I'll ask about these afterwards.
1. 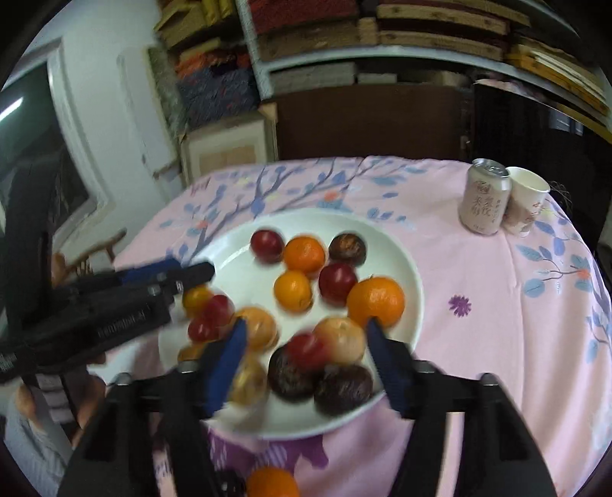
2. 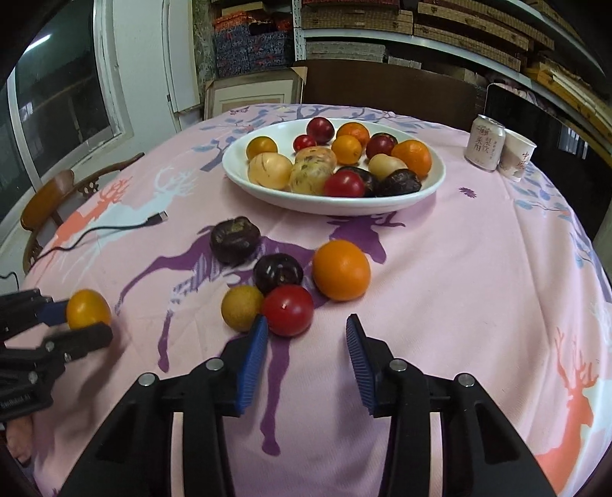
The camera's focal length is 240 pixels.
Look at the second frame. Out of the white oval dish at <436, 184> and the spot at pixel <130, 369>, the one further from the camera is the white oval dish at <436, 184>.
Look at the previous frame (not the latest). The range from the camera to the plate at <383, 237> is 236 mm.
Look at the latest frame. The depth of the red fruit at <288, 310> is 122 mm.
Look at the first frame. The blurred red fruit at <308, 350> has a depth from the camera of 146 mm.
